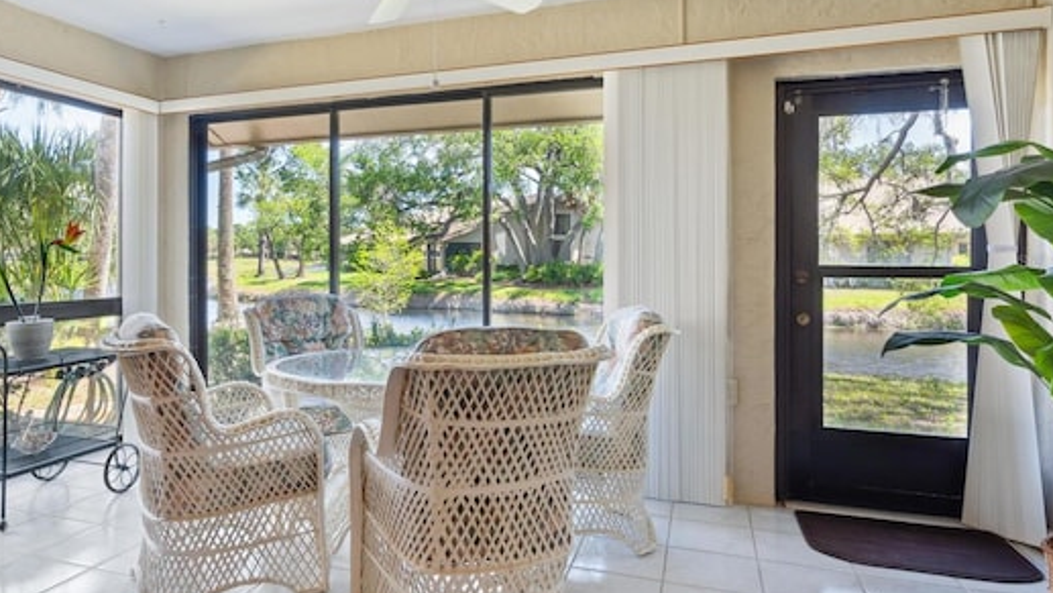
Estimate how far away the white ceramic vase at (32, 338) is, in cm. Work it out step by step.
Endpoints: (4, 338), (53, 338)
Physical span: about 23.0 cm
Span in pixels = 53 - 4 = 49 px
Focal length: about 700 px
Depth = focal length * physical span / span in pixels = 700 * 23.0 / 49 = 328.6 cm
